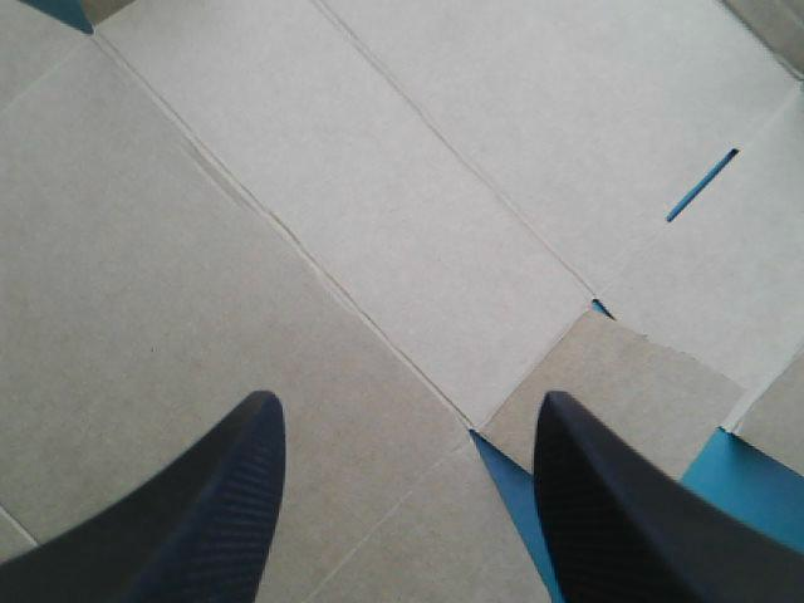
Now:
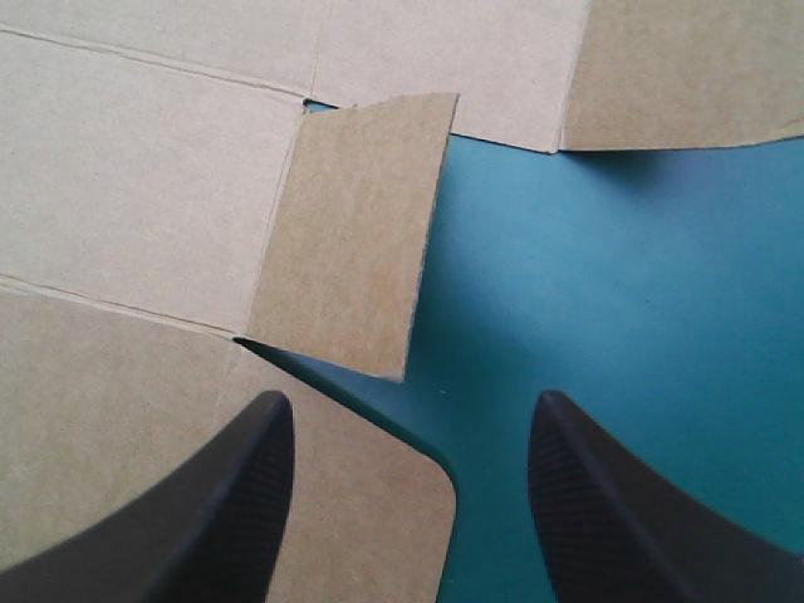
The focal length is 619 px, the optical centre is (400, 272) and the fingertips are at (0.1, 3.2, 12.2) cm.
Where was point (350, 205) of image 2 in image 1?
[623, 403]
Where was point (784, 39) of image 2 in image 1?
out of view
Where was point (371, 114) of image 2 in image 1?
[661, 352]
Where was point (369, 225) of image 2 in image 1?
[638, 428]
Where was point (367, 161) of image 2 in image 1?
[648, 382]
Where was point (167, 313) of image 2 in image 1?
[437, 385]
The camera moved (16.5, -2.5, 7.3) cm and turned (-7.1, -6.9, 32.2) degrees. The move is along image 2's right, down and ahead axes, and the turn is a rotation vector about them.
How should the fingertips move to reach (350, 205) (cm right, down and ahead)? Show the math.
In image 1: (623, 403)
Lens distortion: small
Corrected for the turn = (623, 403) rotated by (7.1, 6.9, -32.2) degrees = (723, 167)
Shift in x = 723 - 350 = 373 px
Pixels from centre = 723 - 400 = 323 px
Depth = (focal length * move right - pixels from centre * move ahead) / shift = (619 * 16.5 - 323 * 7.3) / 373 = (10213.5 - 2357.9) / 373 = 7855.6 / 373 = 21.1 cm
Right of the camera = (x - centre x) * depth / focal length = (350 - 400) * 21.1 / 619 = -1.7 cm
Down from the camera = (y - centre y) * depth / focal length = (205 - 272) * 21.1 / 619 = -2.3 cm
From the fingertips = (right, down, depth) - fingertips = (-1.7, -2.3, 21.1) - (0.1, 3.2, 12.2) = (-1.8, -5.5, 8.9) cm
Between the fingers? no
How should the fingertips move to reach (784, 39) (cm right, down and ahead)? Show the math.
In image 1: out of view, so can't triangulate
Depth by eye ≈ 18.0 cm
Right of the camera ≈ 11.0 cm
Down from the camera ≈ -6.7 cm
From the fingertips = (right, down, depth) - fingertips = (11.0, -6.7, 18.0) - (0.1, 3.2, 12.2) = (10.9, -9.9, 5.8) cm
Between the fingers? no
